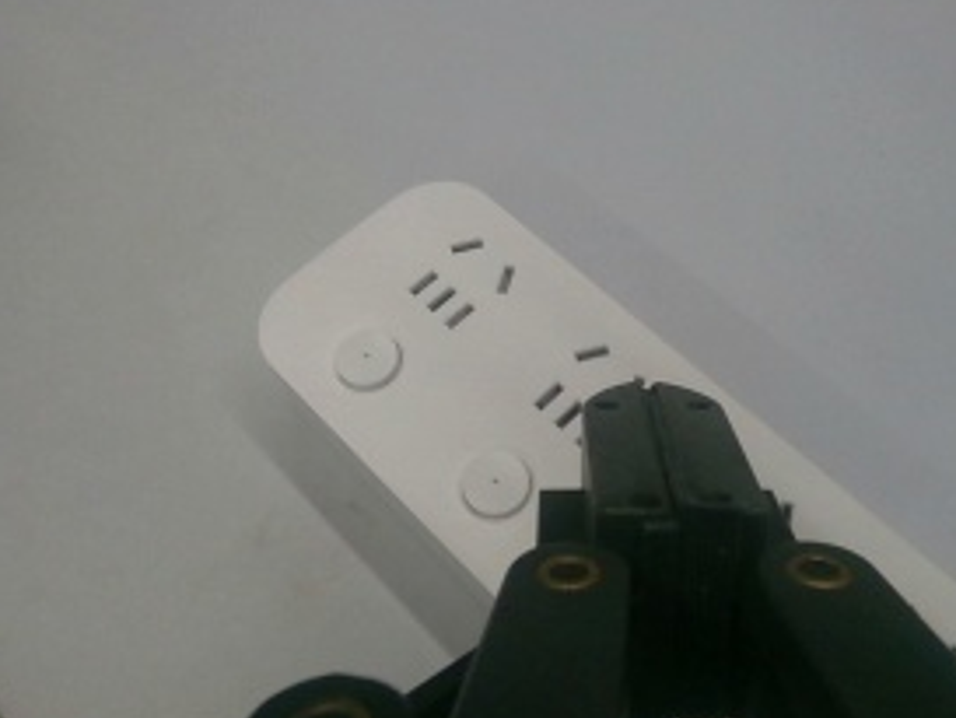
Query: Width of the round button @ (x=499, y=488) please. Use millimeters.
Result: 15
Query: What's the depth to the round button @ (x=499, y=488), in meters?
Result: 0.159
